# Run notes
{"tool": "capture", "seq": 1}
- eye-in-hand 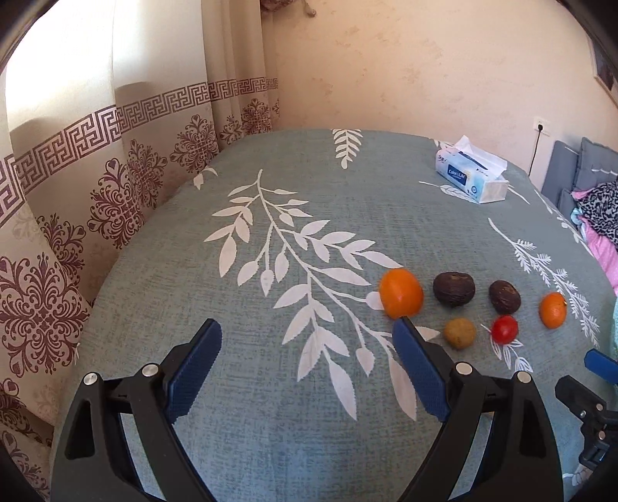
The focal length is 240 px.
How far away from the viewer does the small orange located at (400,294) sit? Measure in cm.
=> 17.0
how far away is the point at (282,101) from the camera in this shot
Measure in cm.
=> 95.4
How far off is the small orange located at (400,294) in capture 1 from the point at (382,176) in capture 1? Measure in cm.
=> 25.5
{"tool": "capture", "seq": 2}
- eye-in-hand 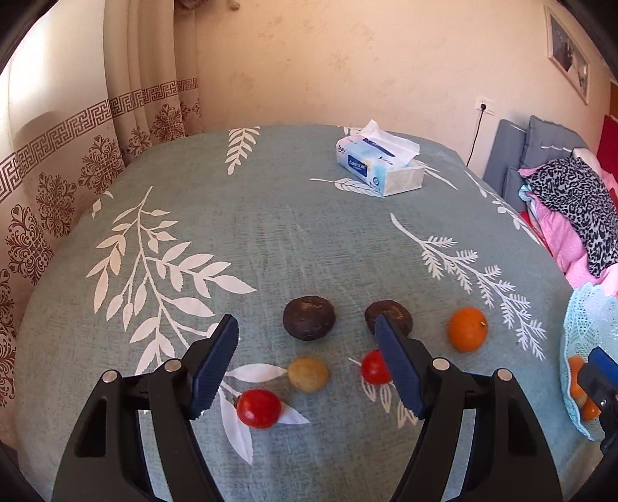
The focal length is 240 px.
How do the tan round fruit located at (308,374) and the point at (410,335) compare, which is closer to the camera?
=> tan round fruit located at (308,374)
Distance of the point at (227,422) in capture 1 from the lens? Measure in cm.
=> 12.1
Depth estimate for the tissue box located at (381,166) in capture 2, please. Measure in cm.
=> 30.7
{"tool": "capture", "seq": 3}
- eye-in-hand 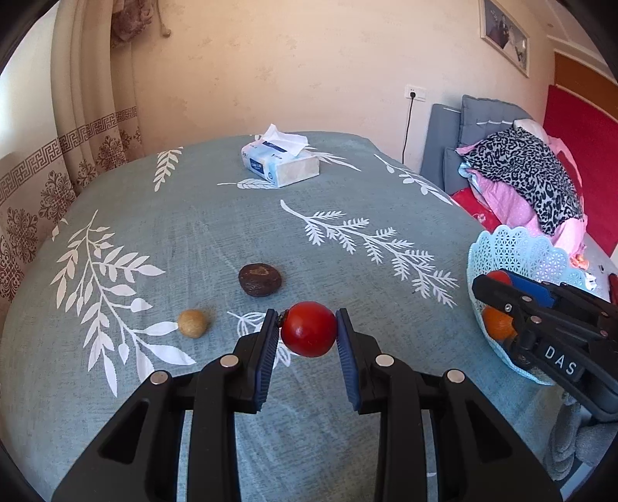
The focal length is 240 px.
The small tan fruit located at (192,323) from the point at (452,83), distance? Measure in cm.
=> 193.3
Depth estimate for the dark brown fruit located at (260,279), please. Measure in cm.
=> 21.6
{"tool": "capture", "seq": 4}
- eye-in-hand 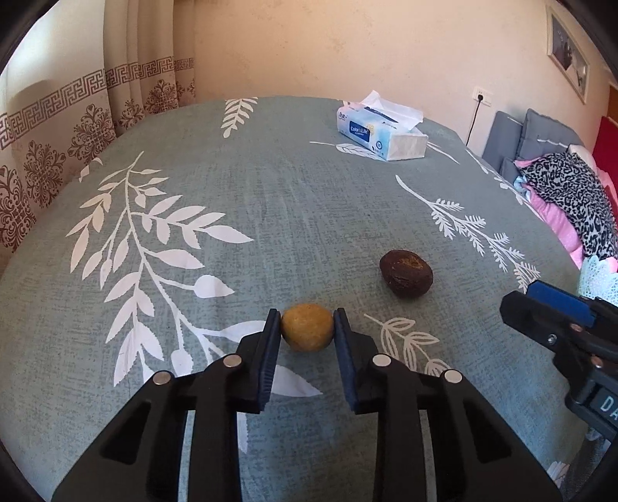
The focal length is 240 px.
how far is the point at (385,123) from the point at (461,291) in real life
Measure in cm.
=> 24.6
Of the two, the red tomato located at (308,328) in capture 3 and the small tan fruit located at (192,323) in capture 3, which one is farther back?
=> small tan fruit
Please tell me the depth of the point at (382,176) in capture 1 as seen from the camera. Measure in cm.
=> 36.6
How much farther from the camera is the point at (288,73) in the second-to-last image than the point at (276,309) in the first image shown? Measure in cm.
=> 71.6
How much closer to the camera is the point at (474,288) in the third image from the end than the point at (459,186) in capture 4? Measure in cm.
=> 6.9
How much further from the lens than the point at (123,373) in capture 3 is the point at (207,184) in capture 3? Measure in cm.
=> 24.3
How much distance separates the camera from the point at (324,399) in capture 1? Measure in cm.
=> 13.8
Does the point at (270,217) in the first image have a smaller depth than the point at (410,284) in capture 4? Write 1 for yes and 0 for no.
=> 0
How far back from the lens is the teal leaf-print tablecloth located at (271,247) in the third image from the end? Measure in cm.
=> 24.8
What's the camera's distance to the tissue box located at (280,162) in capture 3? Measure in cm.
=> 36.0
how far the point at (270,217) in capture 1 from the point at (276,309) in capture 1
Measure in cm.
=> 13.1
